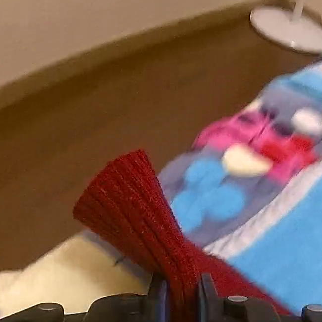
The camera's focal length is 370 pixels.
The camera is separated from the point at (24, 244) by 77.6 cm.
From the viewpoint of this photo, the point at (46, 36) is 101.0 cm away.
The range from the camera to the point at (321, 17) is 153.2 cm.
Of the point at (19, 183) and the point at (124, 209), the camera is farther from the point at (19, 183).
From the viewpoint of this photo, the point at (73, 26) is 105.9 cm away.
